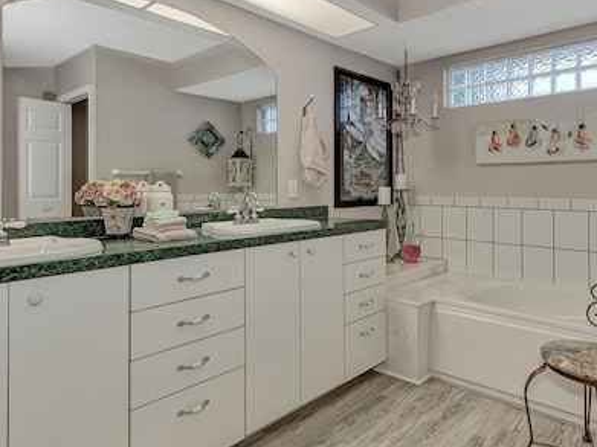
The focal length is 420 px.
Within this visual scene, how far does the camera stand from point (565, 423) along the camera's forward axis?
199cm

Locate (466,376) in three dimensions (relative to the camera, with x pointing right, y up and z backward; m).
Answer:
(0.97, -0.87, -2.35)

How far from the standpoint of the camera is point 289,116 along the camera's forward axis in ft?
8.70

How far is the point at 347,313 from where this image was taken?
2333 millimetres

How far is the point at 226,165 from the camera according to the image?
7.97ft

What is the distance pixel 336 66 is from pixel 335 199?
967mm

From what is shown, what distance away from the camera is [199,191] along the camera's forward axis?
91.3 inches

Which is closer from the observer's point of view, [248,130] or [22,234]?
[22,234]

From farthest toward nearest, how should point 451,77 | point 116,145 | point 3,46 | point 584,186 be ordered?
point 451,77
point 584,186
point 116,145
point 3,46

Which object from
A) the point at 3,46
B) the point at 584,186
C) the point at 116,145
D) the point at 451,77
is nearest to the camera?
the point at 3,46

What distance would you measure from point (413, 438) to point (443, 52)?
8.49 ft

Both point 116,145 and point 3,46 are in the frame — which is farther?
point 116,145

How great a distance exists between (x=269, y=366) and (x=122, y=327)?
0.72m

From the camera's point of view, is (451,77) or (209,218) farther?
(451,77)

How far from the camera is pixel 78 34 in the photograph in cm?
186

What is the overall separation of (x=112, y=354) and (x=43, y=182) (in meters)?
0.81

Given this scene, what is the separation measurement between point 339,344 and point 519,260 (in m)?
1.48

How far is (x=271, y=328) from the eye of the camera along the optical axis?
197 cm

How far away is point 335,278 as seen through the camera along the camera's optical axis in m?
2.26

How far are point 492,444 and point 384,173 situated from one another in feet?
6.82

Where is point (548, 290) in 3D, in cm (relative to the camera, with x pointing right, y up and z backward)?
(168, -45, -262)

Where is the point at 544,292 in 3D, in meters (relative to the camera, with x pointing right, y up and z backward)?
(1.66, -0.46, -2.64)

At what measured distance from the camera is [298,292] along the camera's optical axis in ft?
6.83
